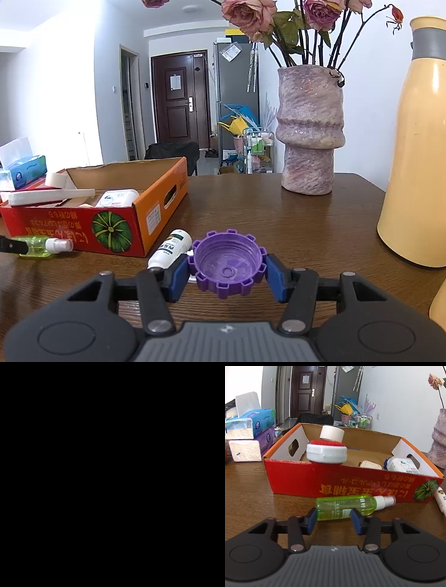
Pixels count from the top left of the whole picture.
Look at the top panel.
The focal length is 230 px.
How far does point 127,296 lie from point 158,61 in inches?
197.58

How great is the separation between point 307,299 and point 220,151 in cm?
304.5

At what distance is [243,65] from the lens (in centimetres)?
267.4

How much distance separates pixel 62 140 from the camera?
2.461m

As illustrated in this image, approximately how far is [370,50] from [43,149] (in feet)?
11.771

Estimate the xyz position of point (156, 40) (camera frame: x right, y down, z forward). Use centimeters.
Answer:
(-139.0, -298.0, 399.1)

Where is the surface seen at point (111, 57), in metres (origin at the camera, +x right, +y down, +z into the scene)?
(-1.579, -1.816, 2.622)

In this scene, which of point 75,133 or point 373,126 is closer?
point 373,126

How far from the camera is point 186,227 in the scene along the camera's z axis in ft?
1.065

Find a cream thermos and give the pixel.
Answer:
[430,156]

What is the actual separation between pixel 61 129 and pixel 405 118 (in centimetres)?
328.2

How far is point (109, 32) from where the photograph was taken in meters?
2.433

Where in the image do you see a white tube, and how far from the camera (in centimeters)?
[170, 252], 22.4 centimeters

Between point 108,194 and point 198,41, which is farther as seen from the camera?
point 198,41

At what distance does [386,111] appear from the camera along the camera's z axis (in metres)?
0.470

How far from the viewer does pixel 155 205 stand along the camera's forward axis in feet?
0.934

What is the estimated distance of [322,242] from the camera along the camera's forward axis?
0.870ft

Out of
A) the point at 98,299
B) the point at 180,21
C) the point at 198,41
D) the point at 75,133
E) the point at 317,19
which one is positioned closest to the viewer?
the point at 98,299

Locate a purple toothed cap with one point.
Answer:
(229, 264)

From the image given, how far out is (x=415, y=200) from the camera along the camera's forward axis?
0.193 metres
